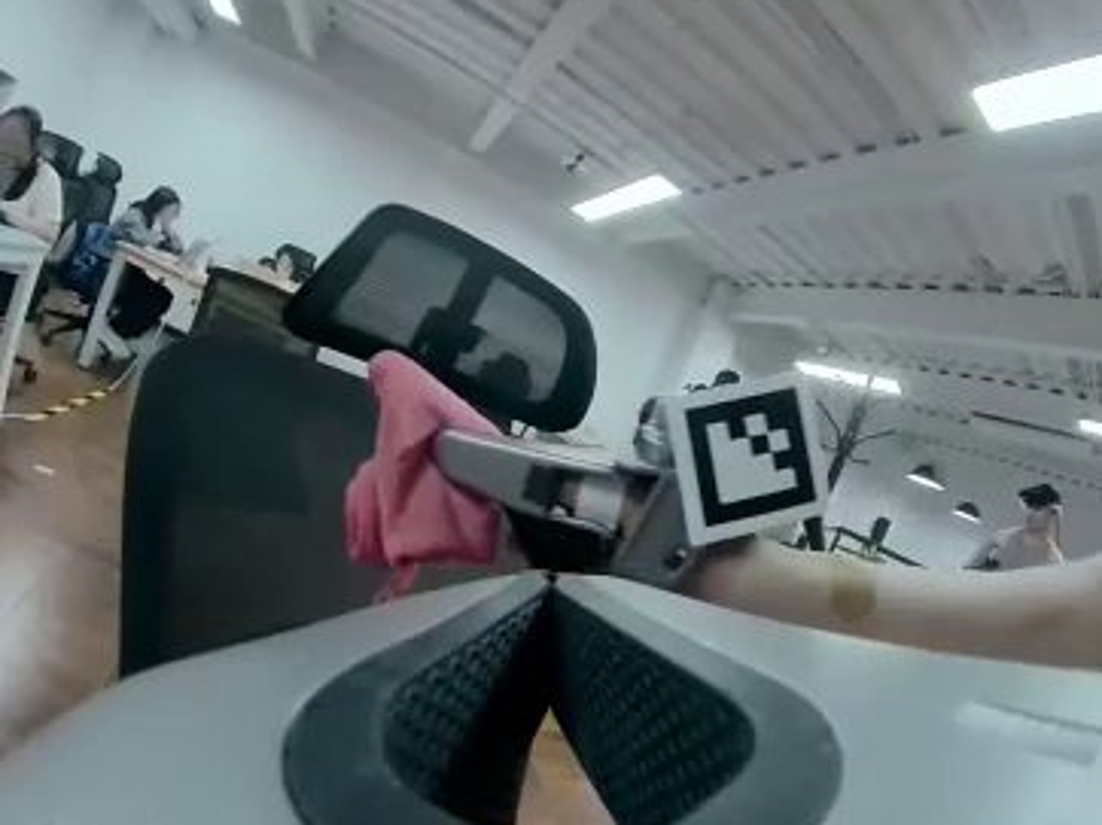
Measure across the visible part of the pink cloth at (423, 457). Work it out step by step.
Real span: about 10.9 cm
Opposite edges: (423, 366), (423, 567)
Apparent span = 567 - 366 = 201 px
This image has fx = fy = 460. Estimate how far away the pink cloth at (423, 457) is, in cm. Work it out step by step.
Depth = focal length * real span / apparent span = 460 * 10.9 / 201 = 24.9 cm
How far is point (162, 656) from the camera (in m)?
0.26
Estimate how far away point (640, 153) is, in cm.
319.9
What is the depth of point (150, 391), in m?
0.29
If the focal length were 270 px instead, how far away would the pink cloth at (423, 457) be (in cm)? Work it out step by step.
Depth = focal length * real span / apparent span = 270 * 10.9 / 201 = 14.6 cm
